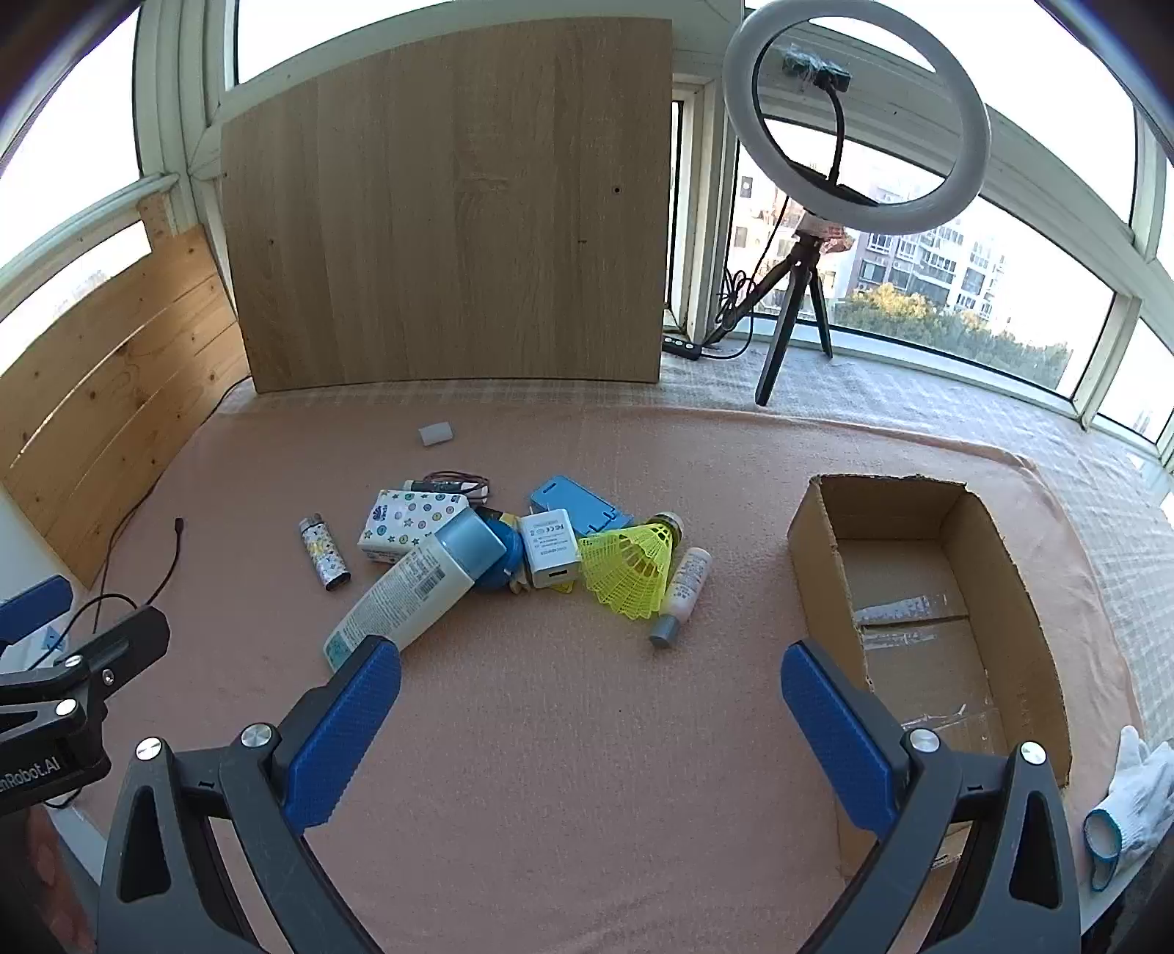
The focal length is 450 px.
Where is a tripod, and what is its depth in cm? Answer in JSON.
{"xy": [800, 269], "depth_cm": 40.4}
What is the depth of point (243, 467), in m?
0.40
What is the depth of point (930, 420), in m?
0.45
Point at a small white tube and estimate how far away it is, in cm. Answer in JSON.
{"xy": [683, 596], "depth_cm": 27.7}
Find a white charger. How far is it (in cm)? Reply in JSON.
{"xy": [549, 547], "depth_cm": 30.0}
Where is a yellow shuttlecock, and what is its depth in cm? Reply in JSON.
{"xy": [632, 566], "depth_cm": 27.7}
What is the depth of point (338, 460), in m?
0.40
